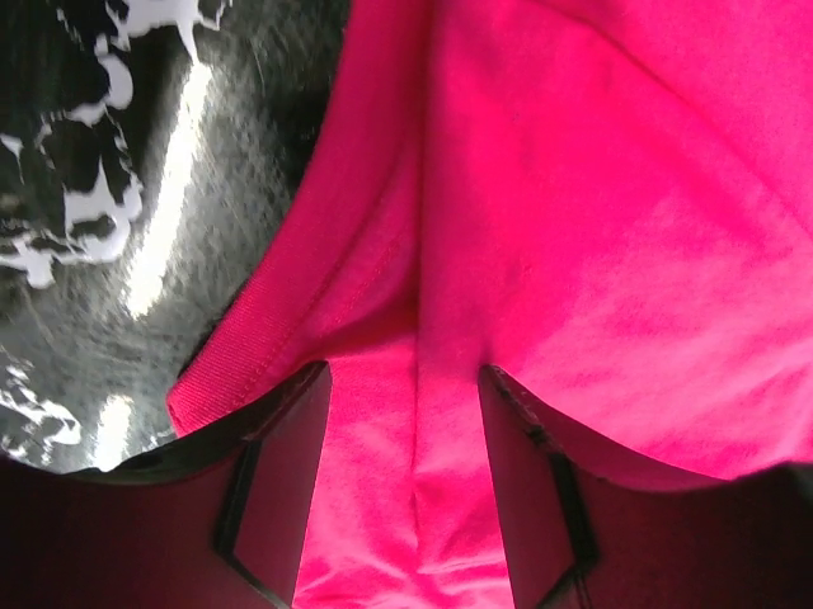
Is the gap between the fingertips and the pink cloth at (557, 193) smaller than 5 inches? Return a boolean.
True
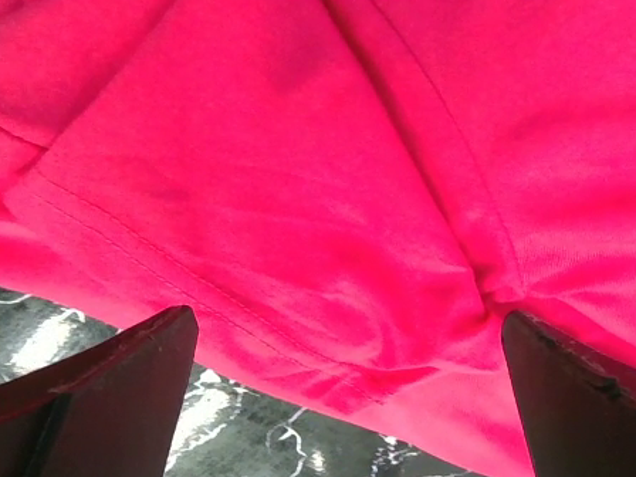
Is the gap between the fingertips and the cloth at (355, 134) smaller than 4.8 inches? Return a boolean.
True
